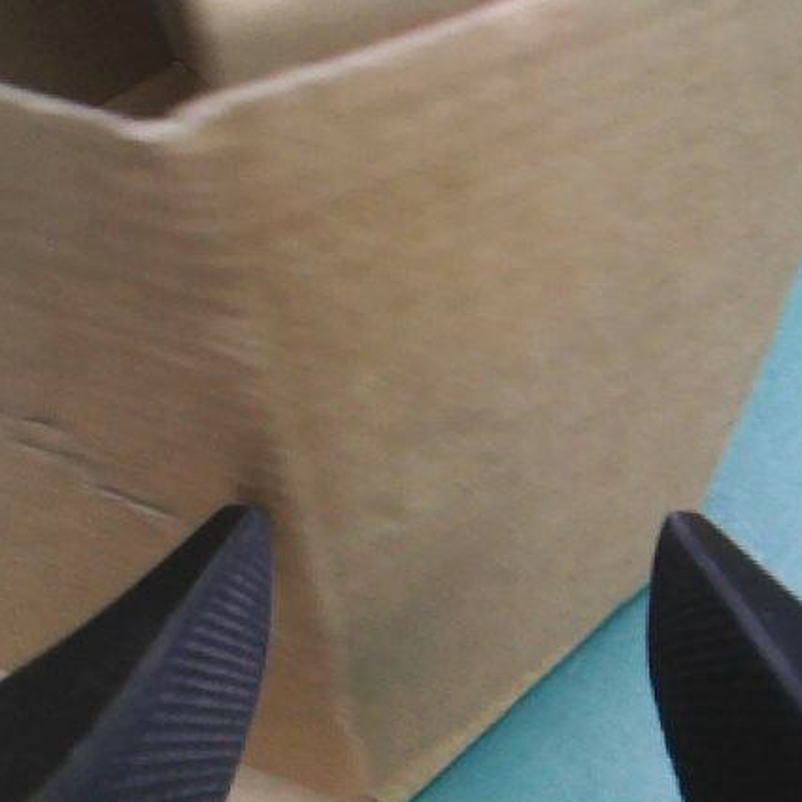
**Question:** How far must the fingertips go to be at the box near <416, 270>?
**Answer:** 41 millimeters

